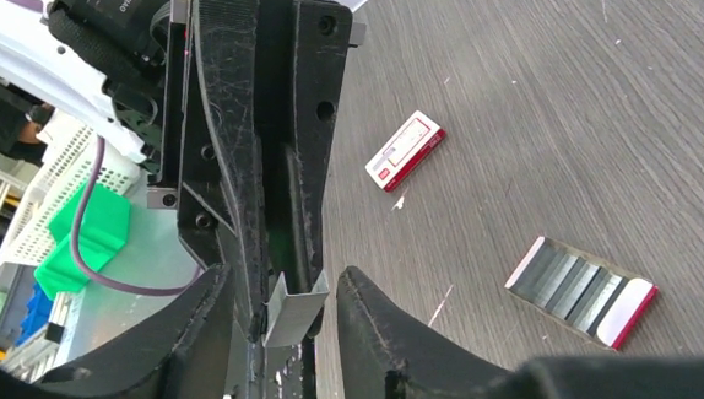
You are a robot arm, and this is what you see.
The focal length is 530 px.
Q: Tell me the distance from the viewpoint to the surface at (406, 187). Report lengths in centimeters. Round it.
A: I'd estimate 45 cm.
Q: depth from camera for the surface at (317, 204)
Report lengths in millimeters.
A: Depth: 182 mm.
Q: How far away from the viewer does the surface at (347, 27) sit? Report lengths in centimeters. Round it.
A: 20 cm.
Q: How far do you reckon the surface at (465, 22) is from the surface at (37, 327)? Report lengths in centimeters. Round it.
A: It's about 352 cm.
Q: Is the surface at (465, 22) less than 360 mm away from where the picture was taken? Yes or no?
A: no
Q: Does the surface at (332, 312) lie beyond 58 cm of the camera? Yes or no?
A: no
